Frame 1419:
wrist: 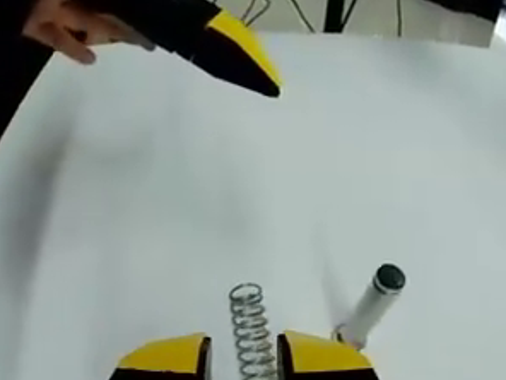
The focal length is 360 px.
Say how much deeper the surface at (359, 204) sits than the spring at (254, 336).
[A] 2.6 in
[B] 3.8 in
[A] 2.6 in
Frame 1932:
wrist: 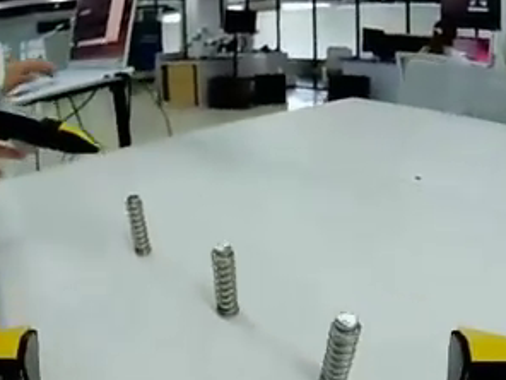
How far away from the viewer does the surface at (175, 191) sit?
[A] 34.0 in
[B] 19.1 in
[B] 19.1 in
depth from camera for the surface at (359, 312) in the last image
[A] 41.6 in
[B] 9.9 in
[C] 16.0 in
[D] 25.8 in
[B] 9.9 in
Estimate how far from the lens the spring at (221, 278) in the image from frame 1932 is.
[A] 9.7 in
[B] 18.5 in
[A] 9.7 in
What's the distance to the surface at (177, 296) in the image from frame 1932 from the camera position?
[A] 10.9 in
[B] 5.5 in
[A] 10.9 in
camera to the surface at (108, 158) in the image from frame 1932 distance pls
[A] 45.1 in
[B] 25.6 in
[B] 25.6 in
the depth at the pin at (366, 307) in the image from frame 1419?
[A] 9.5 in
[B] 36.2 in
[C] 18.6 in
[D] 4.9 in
[D] 4.9 in
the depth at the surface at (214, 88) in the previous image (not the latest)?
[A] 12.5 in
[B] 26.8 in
[A] 12.5 in
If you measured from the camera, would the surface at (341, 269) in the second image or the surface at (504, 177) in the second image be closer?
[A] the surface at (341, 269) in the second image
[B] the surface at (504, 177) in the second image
[A] the surface at (341, 269) in the second image
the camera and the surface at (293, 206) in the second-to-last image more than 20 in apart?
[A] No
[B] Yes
[A] No
